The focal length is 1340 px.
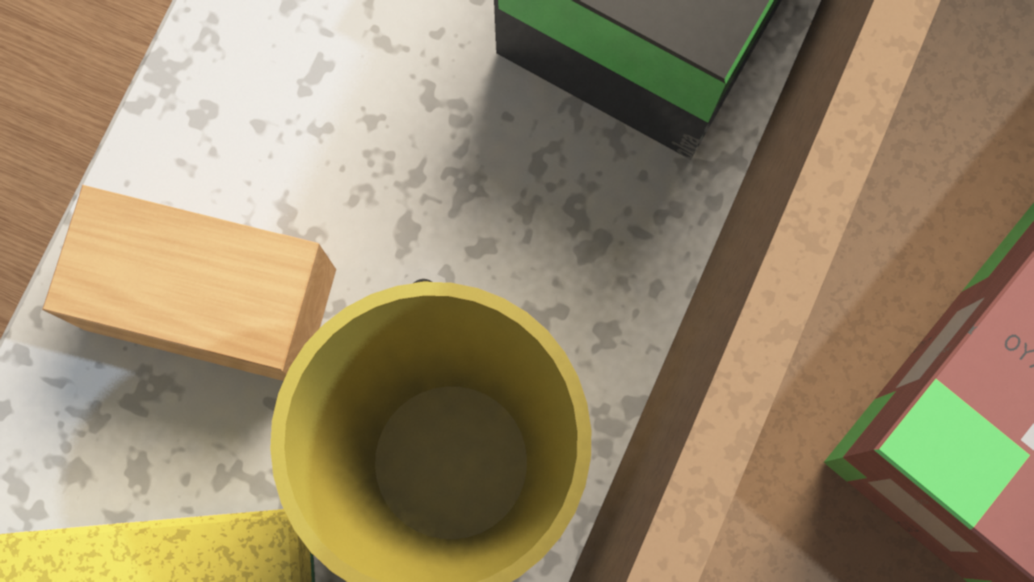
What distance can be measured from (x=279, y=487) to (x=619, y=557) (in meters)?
0.08

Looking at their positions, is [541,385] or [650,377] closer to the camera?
[541,385]

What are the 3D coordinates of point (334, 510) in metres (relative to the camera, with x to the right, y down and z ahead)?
(-0.042, 0.051, 0.309)

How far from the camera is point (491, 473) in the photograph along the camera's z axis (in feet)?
1.21

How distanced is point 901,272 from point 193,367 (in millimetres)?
203

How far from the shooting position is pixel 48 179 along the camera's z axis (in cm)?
130.5

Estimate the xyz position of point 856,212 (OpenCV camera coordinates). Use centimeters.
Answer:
(9.7, -2.2, 38.4)

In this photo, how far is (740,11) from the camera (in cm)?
32.6

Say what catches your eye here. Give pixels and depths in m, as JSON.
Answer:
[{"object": "block", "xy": [189, 283], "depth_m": 0.347}]

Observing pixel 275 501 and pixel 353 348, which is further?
pixel 275 501

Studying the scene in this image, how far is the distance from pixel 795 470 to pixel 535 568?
0.08 m

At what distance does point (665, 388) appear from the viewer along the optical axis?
318mm

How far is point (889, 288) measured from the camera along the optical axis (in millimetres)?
380

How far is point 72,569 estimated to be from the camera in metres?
0.34

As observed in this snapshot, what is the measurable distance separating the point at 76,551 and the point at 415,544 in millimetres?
86

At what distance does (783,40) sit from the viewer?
1.300ft

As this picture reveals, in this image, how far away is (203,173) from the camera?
0.39 metres

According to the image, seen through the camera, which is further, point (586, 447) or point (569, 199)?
point (569, 199)
